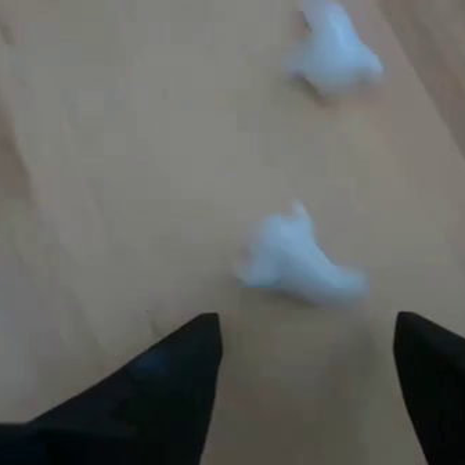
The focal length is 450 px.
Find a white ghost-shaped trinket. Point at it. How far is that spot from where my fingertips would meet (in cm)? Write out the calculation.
Where the fingertips would meet: at (308, 327), depth ≈ 10.9 cm
White ghost-shaped trinket: at (299, 263), depth ≈ 11.6 cm
Forward = object depth - fingertip depth = 11.6 - 10.9 = 0.7 cm
Right of the fingertips ≈ -0.1 cm
Down from the fingertips ≈ -1.5 cm
Total distance = √(forward² + right² + down²) = √(0.7² + (-0.1)² + (-1.5)²) = 1.7 cm
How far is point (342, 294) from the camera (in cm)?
11.7
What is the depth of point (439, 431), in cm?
8.3
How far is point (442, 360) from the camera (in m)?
0.08
